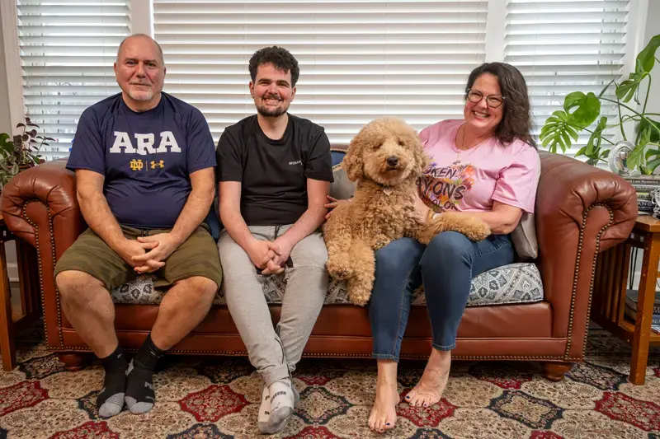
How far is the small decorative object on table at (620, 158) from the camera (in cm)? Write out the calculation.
Endpoints: (622, 140), (622, 176)
True size ≈ 16.5 cm
Size in pixels = 176 - 140 = 36 px
Focal length ≈ 480 px
Distance = focal length × true size / size in pixels = 480 × 16.5 / 36 = 220.0 cm
